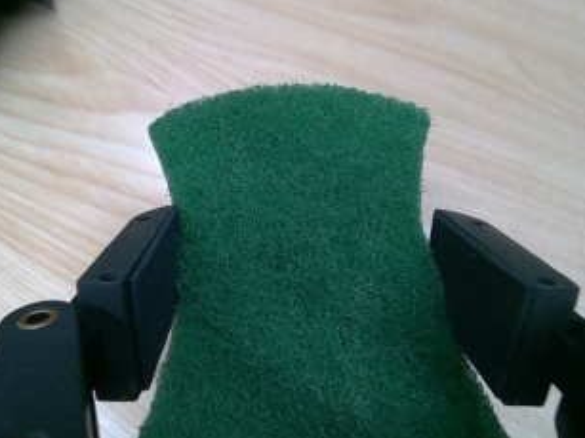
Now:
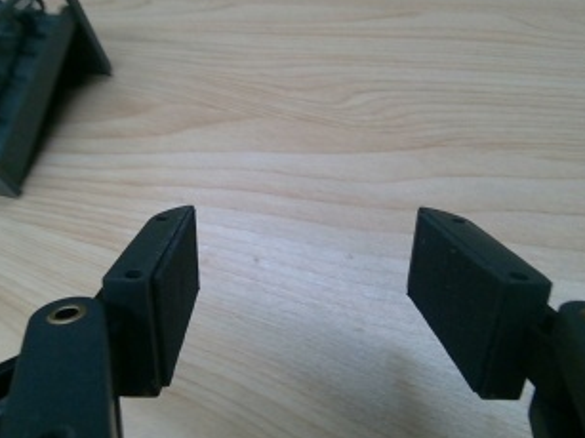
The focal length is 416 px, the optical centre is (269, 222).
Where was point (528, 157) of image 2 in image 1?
hidden
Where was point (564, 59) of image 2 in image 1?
[547, 130]
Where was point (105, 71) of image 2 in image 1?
[47, 2]
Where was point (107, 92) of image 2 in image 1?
[45, 32]
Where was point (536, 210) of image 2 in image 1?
hidden
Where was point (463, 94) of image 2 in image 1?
[432, 146]
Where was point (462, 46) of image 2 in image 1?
[449, 81]
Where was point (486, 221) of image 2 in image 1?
hidden
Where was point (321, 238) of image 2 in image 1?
hidden
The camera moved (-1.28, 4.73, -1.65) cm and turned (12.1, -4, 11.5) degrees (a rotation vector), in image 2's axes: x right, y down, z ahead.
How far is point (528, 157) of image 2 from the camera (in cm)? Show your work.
Same point in image 1: hidden, so can't triangulate
Estimated depth ≈ 15.8 cm
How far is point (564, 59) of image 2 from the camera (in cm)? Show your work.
Same point in image 1: (547, 130)
Lens distortion: small
With the camera's turn undone = (547, 130) rotated by (-12.1, 4, -11.5) degrees = (563, 160)
Disparity in y = 160 − 59 = 101 px
Pixels from centre = 160 − 222 = -62 px
Depth = (focal length × move down − pixels from centre × move ahead) ÷ disparity = (416 × 4.73 − (-62) × (-1.65)) ÷ 101 = (1967.68 − 102.3) ÷ 101 = 1865.38 ÷ 101 = 18.5 cm
